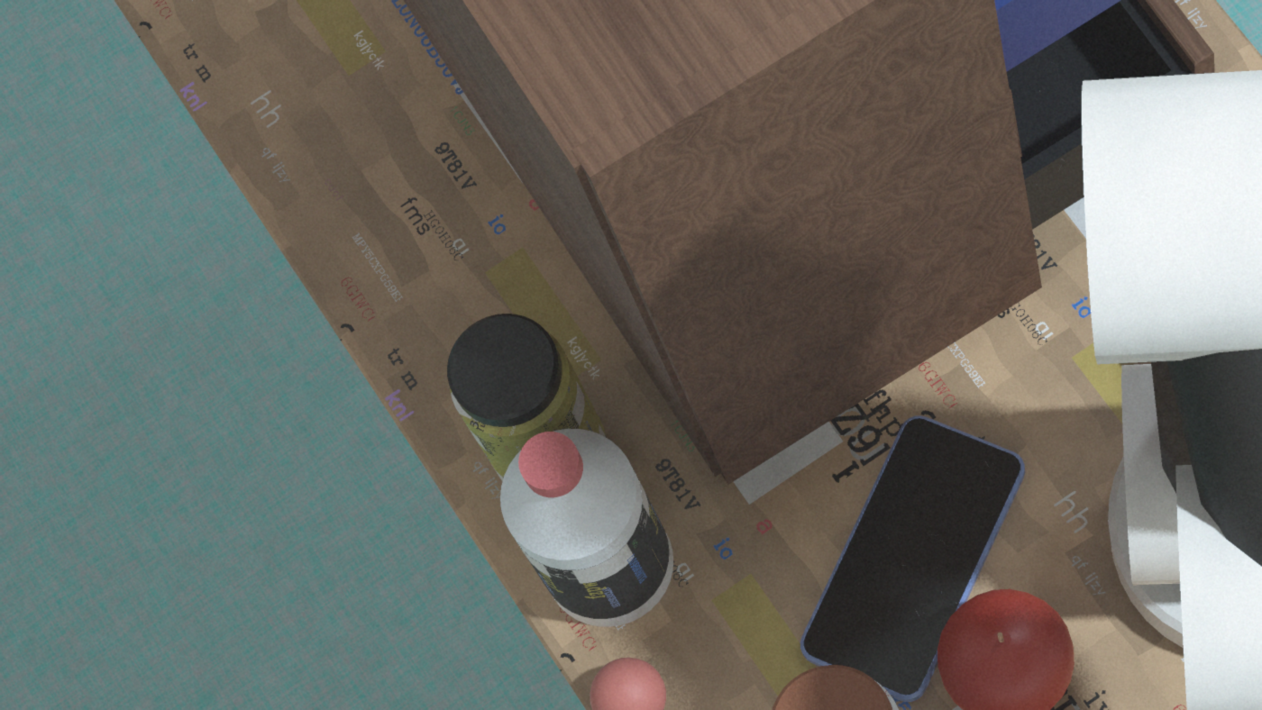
How far is it from the ball located at column 627, row 687 over to the bottle located at column 587, row 526?
1: 0.02 m 2: 0.06 m 3: 0.11 m 4: 0.03 m
3
What's the camera depth reading for the bottle located at column 587, row 526?
1: 1.80 m 2: 0.42 m 3: 0.87 m
1
how much further is the jar located at column 515, row 386 than point column 1193, row 82 from the cam
1: 0.45 m 2: 0.90 m
1
Tell me how far it is between the phone located at column 913, row 555 and point column 996, row 559.
1: 0.04 m 2: 0.02 m
1
the depth at the phone located at column 913, row 555?
1: 3.27 m 2: 1.91 m
2
I want to know how far the ball located at column 627, row 687 is from the camera.
1: 1.87 m 2: 1.11 m 3: 0.66 m 4: 0.39 m
1
Estimate how far from the lens point column 996, row 559 is.
1: 1.91 m 2: 17.71 m 3: 8.42 m 4: 4.01 m
1
